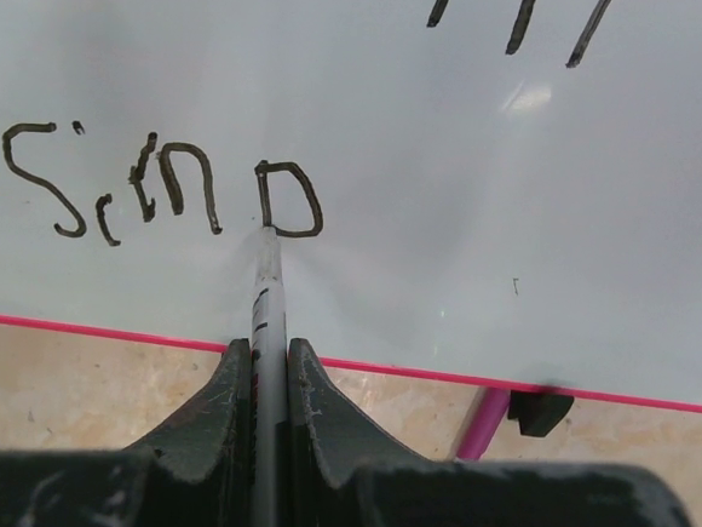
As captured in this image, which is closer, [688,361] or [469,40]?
[469,40]

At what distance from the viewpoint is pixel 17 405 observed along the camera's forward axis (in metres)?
0.235

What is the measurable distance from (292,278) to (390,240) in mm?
41

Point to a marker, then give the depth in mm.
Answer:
(266, 285), 160 mm

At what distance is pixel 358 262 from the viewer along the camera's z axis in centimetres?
19.4

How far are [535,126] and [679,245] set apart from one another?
0.078 m

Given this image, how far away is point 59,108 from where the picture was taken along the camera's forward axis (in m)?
0.144

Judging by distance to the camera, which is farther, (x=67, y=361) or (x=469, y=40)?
(x=67, y=361)

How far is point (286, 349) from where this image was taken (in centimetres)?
12.6

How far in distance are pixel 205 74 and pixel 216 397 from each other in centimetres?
9.0

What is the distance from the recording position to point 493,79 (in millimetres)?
145

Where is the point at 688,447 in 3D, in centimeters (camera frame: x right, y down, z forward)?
(18.5, 10.2, 30.7)

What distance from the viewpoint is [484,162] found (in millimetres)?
164

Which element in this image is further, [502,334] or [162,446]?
[502,334]

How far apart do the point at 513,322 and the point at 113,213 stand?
6.35 inches

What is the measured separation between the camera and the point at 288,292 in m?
0.206

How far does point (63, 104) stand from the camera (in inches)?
5.62

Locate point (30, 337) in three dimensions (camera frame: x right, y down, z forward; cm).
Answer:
(-15.4, 3.6, 23.4)
